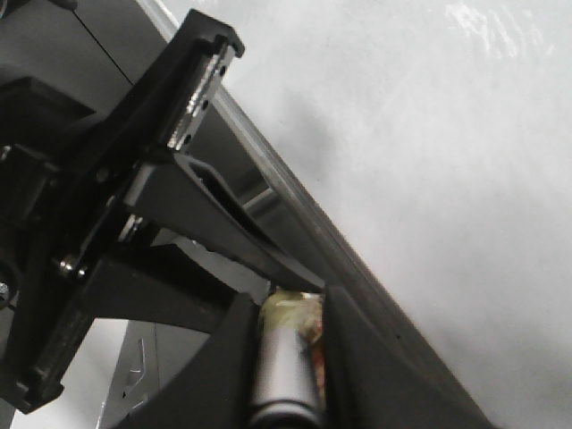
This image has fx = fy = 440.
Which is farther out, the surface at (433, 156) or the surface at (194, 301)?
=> the surface at (433, 156)
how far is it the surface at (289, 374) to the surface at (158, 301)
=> 7.4 centimeters
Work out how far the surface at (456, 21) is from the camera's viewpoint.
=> 18.7 centimeters
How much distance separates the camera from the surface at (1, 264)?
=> 15.4 centimeters
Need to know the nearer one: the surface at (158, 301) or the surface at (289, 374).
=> the surface at (289, 374)
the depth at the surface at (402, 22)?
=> 20.7 centimeters
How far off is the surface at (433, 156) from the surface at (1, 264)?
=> 17.8 centimeters
